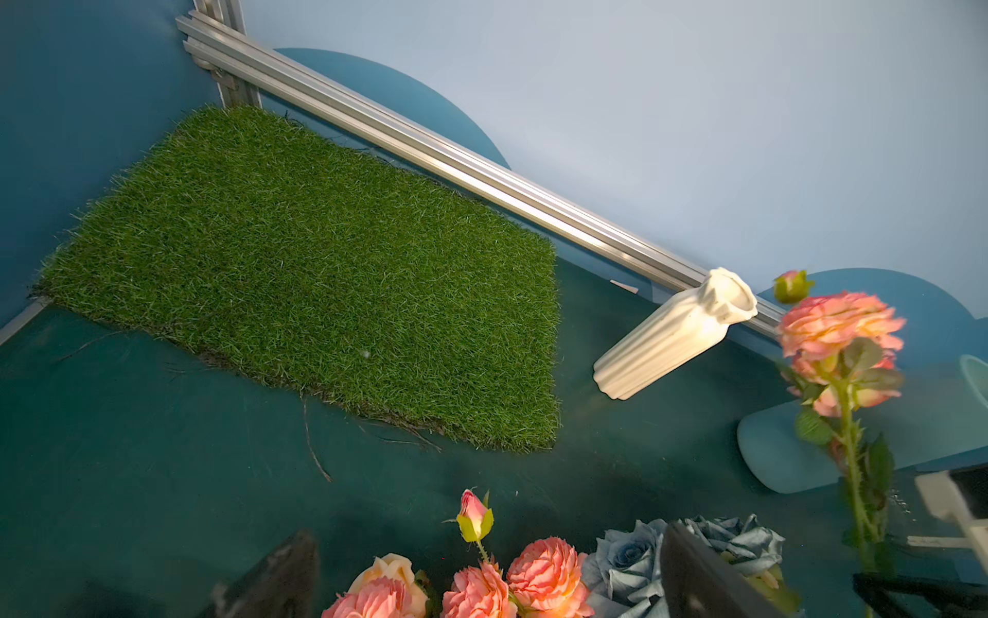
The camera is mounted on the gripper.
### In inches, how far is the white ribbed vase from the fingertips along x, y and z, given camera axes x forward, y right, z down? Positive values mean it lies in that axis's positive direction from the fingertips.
[8.4, 7.1, -2.3]

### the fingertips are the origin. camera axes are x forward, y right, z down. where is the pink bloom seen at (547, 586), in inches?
[6.3, 1.7, 4.8]

